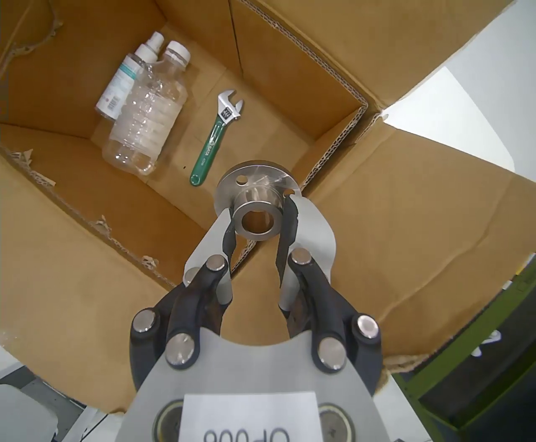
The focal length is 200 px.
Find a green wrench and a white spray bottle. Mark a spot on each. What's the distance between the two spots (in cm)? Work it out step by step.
Green wrench: at (213, 138), depth ≈ 29.6 cm
White spray bottle: at (119, 84), depth ≈ 25.6 cm
Gap across the image ≈ 13.4 cm
Depth gap = 29.6 - 25.6 = 4.0 cm
Straight-line distance = sqrt(gap across the image^2 + depth gap^2) = sqrt(13.4^2 + 4.0^2) = 14.0 cm
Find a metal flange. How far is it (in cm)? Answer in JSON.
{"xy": [252, 179], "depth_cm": 12.8}
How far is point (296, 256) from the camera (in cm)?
8.7
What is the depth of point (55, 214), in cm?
16.8
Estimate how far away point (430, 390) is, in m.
0.610
